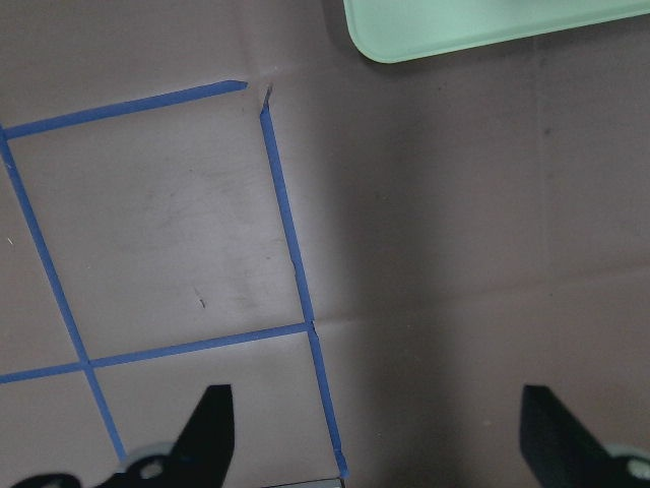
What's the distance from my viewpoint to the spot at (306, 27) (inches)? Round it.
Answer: 16 inches
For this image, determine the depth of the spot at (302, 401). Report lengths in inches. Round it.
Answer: 20 inches
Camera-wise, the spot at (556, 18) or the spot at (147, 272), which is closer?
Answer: the spot at (556, 18)
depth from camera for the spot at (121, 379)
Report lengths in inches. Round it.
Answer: 20 inches
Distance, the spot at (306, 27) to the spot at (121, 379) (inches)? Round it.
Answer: 16 inches
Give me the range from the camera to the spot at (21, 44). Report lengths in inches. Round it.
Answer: 16 inches
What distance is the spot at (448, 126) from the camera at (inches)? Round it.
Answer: 17 inches
